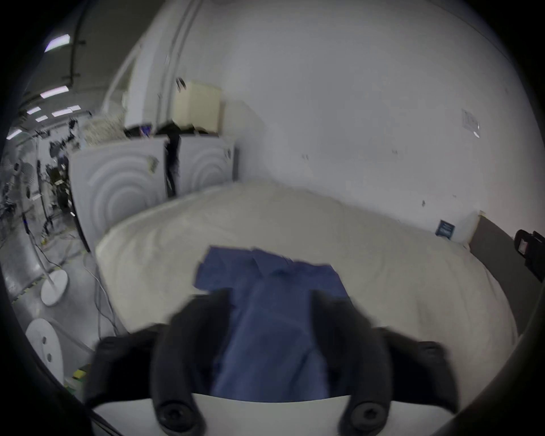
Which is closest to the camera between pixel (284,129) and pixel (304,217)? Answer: Pixel (304,217).
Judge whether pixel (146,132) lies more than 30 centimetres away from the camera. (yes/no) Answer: Yes.
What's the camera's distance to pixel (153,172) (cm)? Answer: 71.3 centimetres.
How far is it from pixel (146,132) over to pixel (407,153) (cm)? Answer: 173.4 centimetres.
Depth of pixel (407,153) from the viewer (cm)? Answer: 81.7 centimetres.
